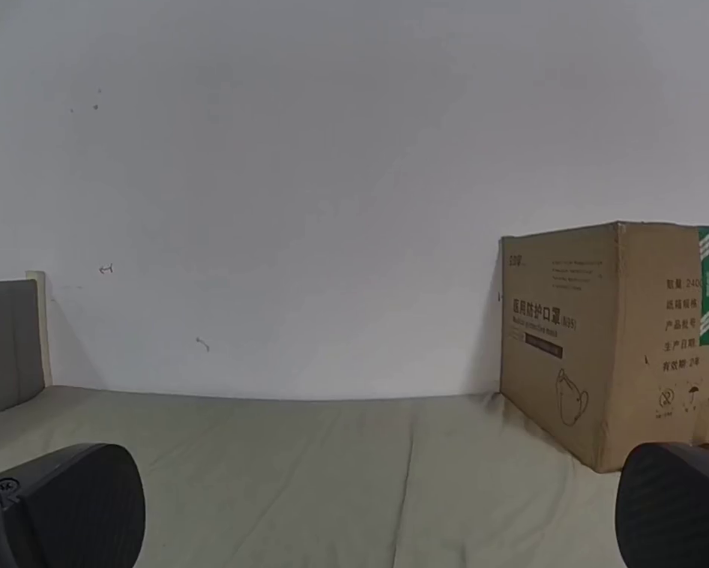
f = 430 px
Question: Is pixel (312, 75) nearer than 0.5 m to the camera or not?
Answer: no

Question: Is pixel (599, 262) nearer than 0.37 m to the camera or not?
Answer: no

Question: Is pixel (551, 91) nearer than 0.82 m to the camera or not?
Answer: no

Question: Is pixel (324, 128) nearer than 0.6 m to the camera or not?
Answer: no

